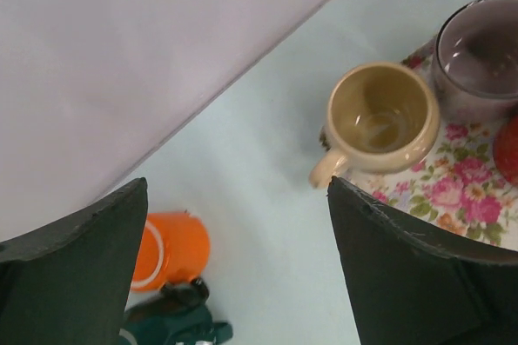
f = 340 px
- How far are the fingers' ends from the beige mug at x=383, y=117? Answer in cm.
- 26.6 cm
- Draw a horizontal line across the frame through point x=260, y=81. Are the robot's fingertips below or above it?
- below
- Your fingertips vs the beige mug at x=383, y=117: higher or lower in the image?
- lower
